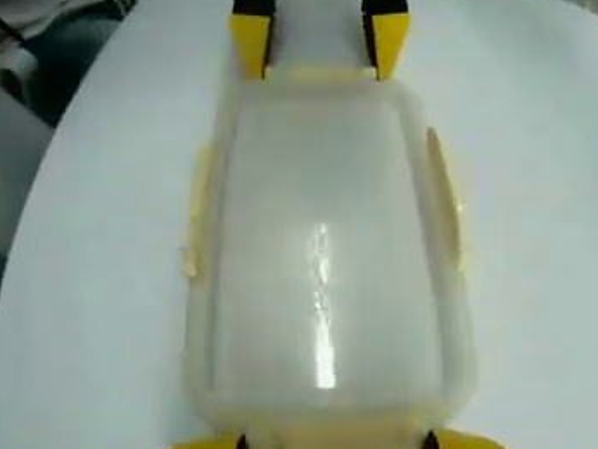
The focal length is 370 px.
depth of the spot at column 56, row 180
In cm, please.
Around 18.5 centimeters.

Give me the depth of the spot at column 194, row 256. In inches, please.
Around 5.9 inches.

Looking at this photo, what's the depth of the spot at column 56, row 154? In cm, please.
It's about 19.6 centimeters away.

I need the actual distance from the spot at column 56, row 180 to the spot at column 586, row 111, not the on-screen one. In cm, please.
Looks like 37.4 centimeters.

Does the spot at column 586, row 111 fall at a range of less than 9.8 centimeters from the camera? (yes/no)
No.

